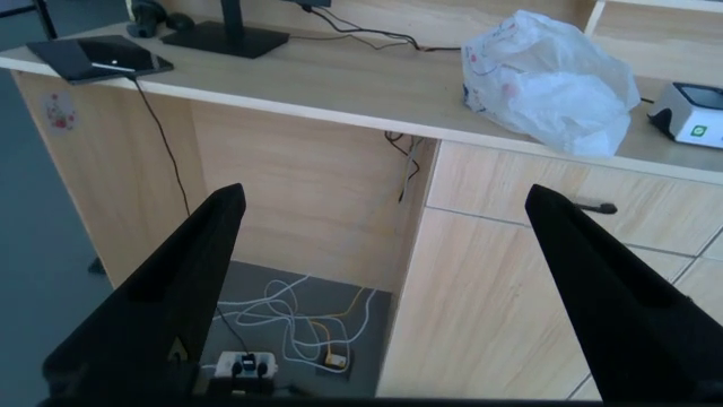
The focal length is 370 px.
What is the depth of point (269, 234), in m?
1.402
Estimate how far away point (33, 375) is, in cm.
107.5
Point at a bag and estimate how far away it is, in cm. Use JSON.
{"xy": [552, 74], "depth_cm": 48.8}
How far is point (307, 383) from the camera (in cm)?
117.1
